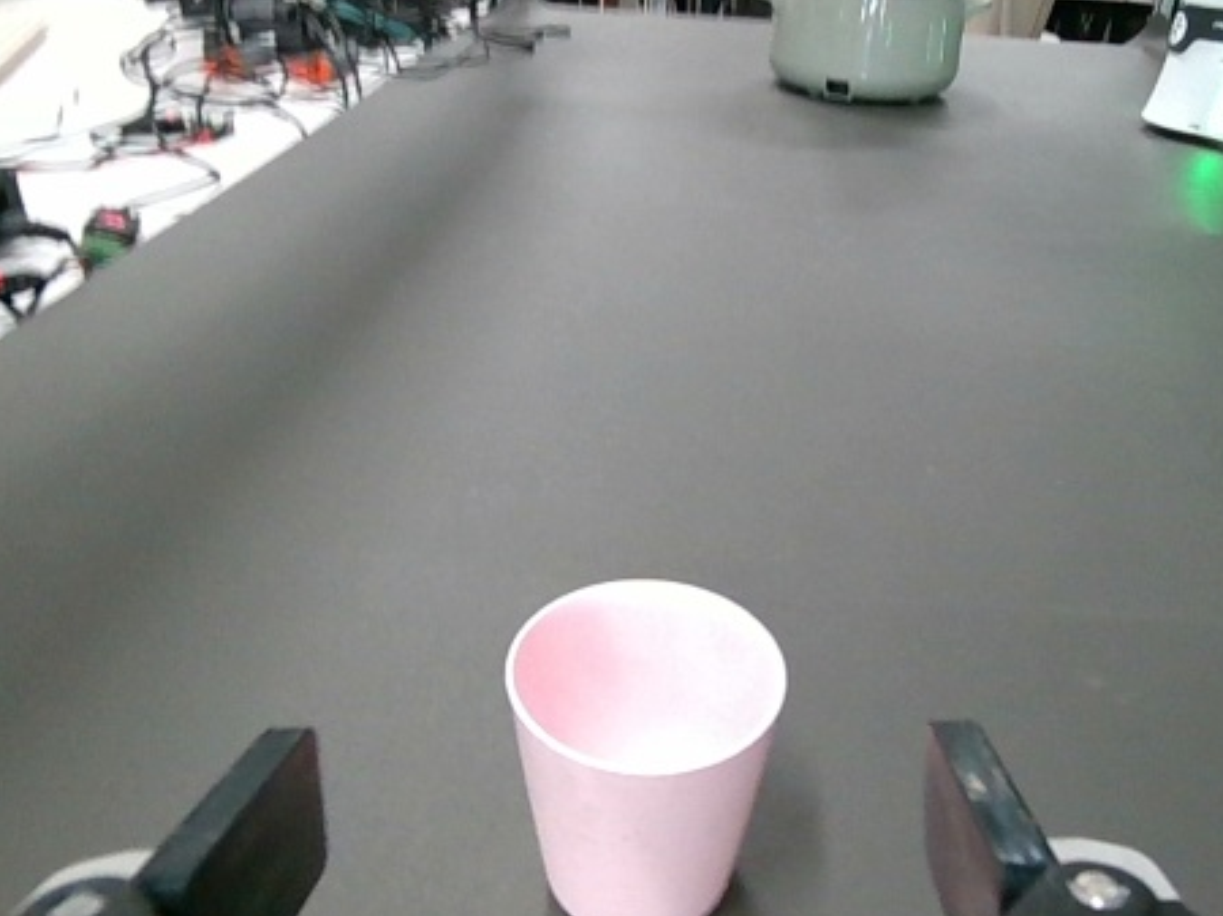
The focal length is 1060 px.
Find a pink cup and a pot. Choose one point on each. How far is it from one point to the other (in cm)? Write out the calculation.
Pink cup: at (642, 680), depth ≈ 32.4 cm
Pot: at (865, 20), depth ≈ 125.2 cm
Gap in the image plane ≈ 58.1 cm
Depth gap = 125.2 - 32.4 = 92.8 cm
Distance = √(gap in the image plane² + depth gap²) = √(58.1² + 92.8²) = 109.5 cm
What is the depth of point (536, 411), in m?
0.576
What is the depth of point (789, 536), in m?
0.484
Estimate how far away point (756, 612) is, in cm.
43.6
